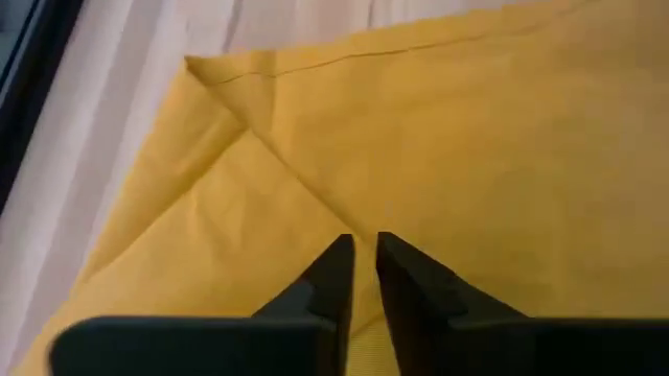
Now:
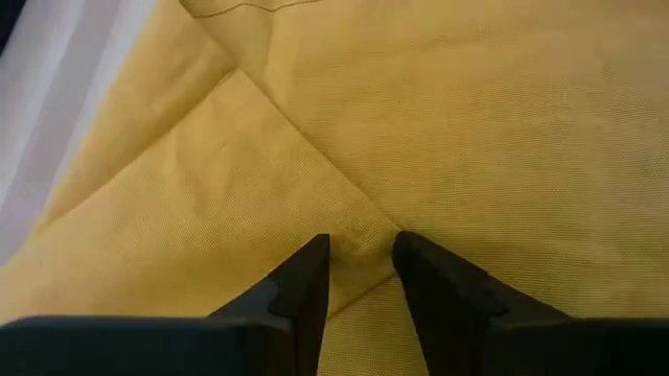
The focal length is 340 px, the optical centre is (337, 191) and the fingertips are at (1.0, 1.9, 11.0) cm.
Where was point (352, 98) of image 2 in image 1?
[345, 152]
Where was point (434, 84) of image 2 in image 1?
[415, 137]
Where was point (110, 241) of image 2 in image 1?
[144, 287]
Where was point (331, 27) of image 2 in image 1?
[325, 90]
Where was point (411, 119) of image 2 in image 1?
[396, 168]
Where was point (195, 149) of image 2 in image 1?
[213, 202]
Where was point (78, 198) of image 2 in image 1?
[115, 253]
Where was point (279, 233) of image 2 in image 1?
[288, 270]
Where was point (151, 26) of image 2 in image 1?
[170, 98]
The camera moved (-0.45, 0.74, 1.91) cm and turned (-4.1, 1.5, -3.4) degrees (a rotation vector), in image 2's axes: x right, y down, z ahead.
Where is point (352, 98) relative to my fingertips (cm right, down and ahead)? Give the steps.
Same point in image 1: (345, 152)
Lens distortion: small
With the camera's turn undone = (345, 152) rotated by (4.1, -1.5, 3.4) degrees = (339, 127)
Disparity in y = 127 - 98 = 29 px
Pixels from centre = 127 - 191 = -64 px
Depth = (focal length * move down - pixels from centre * move ahead) / disparity = (340 * 0.74 - (-64) * 1.91) / 29 = (251.6 - (-122.24)) / 29 = 373.84 / 29 = 12.9 cm
Right of the camera = (x - centre x) * depth / focal length = (352 - 337) * 12.9 / 340 = 0.6 cm
Down from the camera = (y - centre y) * depth / focal length = (98 - 191) * 12.9 / 340 = -3.5 cm
From the fingertips = (right, down, depth) - fingertips = (0.6, -3.5, 12.9) - (1.0, 1.9, 11.0) = (-0.4, -5.4, 1.9) cm
Between the fingers? no
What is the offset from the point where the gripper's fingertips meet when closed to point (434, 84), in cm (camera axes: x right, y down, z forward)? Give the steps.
Same point in image 1: (415, 137)
Lens distortion: small
With the camera's turn undone = (415, 137) rotated by (4.1, -1.5, 3.4) degrees = (410, 117)
Disparity in y = 117 - 84 = 33 px
Pixels from centre = 117 - 191 = -74 px
Depth = (focal length * move down - pixels from centre * move ahead) / disparity = (340 * 0.74 - (-74) * 1.91) / 33 = (251.6 - (-141.34)) / 33 = 392.94 / 33 = 11.9 cm
Right of the camera = (x - centre x) * depth / focal length = (434 - 337) * 11.9 / 340 = 3.4 cm
Down from the camera = (y - centre y) * depth / focal length = (84 - 191) * 11.9 / 340 = -3.7 cm
From the fingertips = (right, down, depth) - fingertips = (3.4, -3.7, 11.9) - (1.0, 1.9, 11.0) = (2.4, -5.6, 0.9) cm
Between the fingers? no
